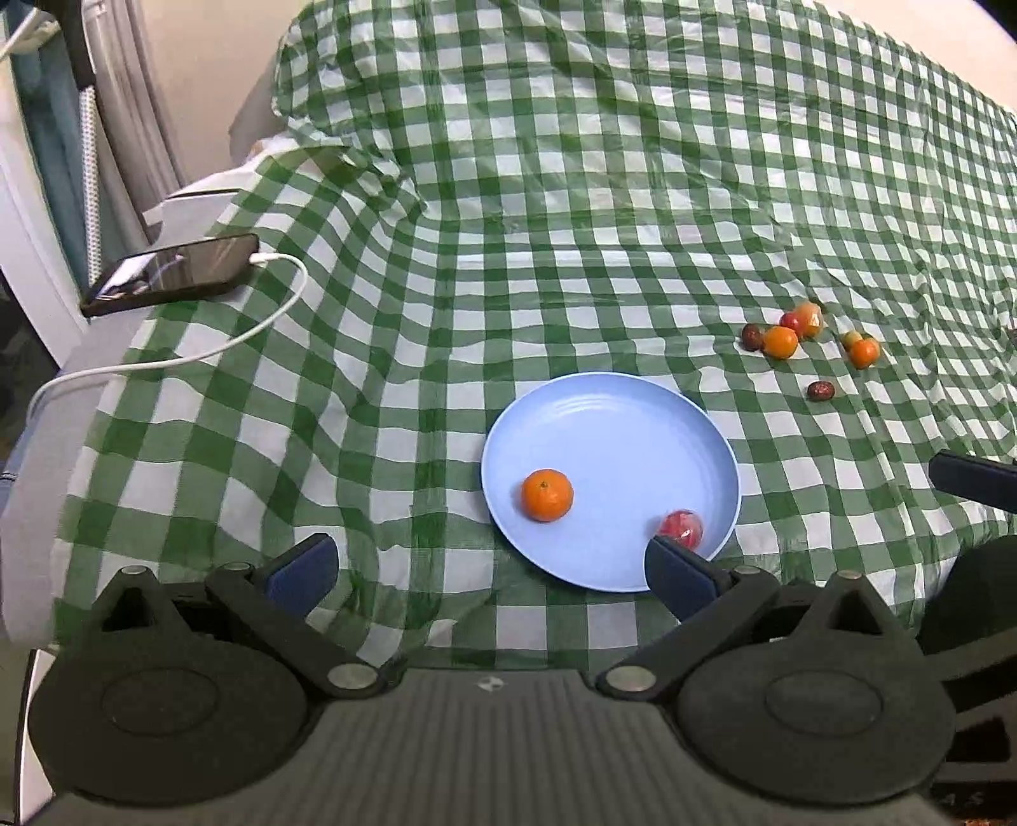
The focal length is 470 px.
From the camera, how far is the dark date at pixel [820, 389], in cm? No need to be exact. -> approx. 40 cm
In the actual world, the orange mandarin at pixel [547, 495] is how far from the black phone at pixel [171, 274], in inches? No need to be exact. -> approx. 13 in
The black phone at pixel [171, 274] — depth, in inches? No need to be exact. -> approx. 12 in
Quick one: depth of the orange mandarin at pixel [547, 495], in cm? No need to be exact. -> approx. 33 cm
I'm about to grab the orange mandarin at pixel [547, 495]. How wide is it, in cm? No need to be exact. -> approx. 4 cm
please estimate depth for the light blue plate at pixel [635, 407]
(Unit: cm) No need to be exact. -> approx. 40 cm
